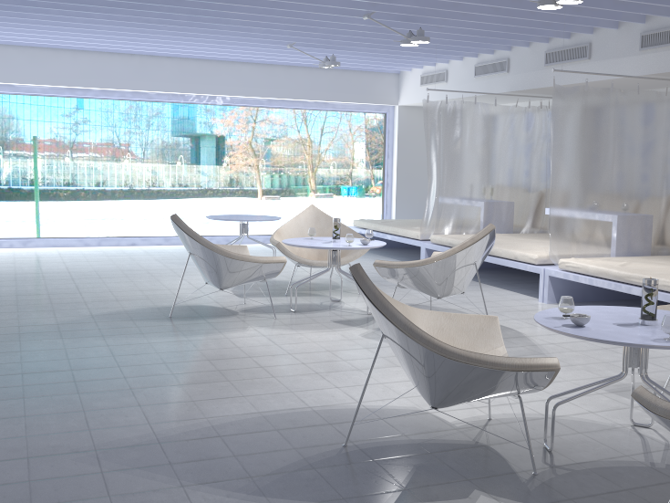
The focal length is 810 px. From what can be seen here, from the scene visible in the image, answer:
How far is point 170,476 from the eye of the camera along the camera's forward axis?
2.98m

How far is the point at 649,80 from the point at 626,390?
14.2ft

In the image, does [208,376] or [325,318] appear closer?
[208,376]

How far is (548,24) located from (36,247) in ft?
21.9

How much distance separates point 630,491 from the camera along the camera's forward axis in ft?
9.56

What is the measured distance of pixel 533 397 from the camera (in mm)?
4079

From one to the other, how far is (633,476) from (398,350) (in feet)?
3.32

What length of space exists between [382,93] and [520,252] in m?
5.01

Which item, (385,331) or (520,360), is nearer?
(520,360)

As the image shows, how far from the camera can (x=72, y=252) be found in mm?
9816

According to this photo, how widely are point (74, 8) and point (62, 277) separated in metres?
2.49

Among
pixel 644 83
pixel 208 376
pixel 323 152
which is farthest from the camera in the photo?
pixel 323 152

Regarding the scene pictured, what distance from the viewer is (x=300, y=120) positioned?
13039mm

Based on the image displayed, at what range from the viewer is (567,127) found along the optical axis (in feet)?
22.3

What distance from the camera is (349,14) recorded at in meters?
7.18

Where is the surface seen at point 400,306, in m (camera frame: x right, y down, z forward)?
(0.30, 0.25, 3.62)

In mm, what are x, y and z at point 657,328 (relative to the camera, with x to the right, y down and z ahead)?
(1288, 305, 3198)

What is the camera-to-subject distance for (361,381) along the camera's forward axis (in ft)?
14.2

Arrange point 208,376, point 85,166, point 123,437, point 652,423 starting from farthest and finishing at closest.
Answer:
point 85,166 → point 208,376 → point 652,423 → point 123,437

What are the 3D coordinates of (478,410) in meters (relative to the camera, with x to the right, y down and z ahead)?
(0.68, 0.76, 3.85)

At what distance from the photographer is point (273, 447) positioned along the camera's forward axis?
3302 mm

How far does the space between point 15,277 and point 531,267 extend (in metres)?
4.81
